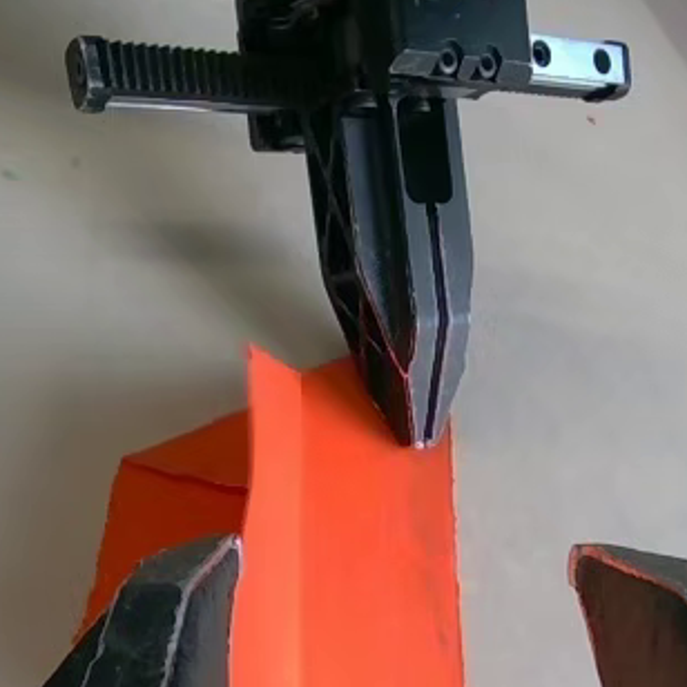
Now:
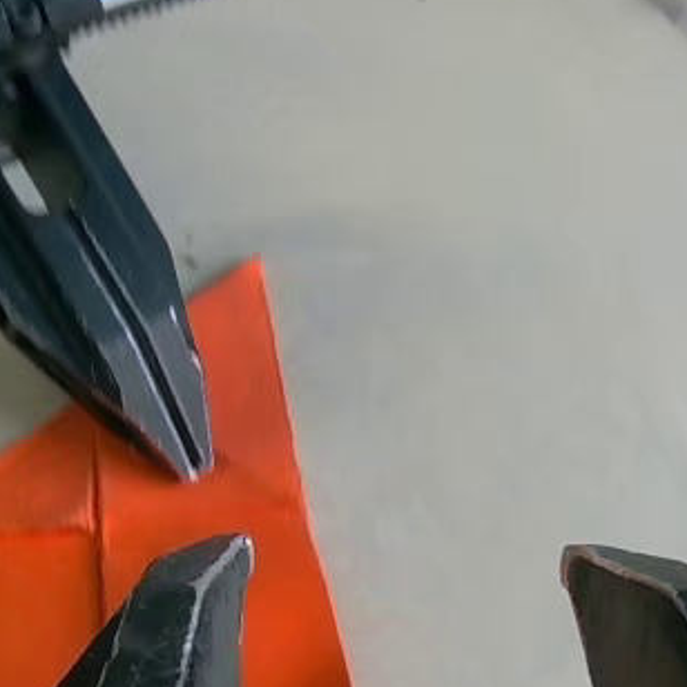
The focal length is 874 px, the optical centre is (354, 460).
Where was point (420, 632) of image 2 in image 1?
[522, 665]
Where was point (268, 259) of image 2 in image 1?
hidden
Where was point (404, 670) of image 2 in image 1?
out of view
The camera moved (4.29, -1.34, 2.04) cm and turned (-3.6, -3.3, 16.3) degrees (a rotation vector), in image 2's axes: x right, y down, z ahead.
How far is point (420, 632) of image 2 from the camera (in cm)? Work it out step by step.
In image 1: (522, 665)
Lens distortion: small
Corrected for the turn = (522, 665) rotated by (3.6, 3.3, -16.3) degrees = (616, 549)
Disparity in x = 616 - 420 = 196 px
Pixels from centre = 616 - 354 = 262 px
Depth = (focal length * move right - pixels from centre * move ahead) / disparity = (874 * 4.29 - 262 * 2.04) / 196 = (3749.46 - 534.48) / 196 = 3214.98 / 196 = 16.4 cm
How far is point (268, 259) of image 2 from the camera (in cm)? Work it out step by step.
In image 1: hidden, so can't triangulate
Estimated depth ~ 21.3 cm
